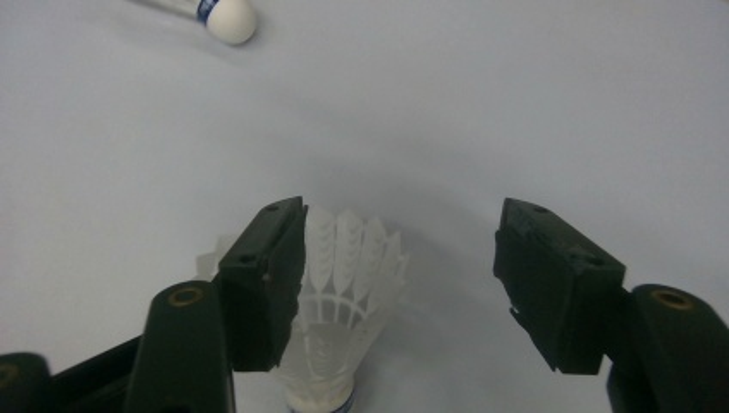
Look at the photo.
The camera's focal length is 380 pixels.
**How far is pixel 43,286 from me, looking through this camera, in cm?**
16 cm.

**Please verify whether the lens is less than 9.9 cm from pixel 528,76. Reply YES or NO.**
NO.

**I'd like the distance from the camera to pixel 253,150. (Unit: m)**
0.19 m.

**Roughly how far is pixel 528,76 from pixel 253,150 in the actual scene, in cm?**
16 cm.

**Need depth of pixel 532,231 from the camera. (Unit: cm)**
8 cm.

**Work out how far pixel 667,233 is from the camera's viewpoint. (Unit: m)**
0.19 m.

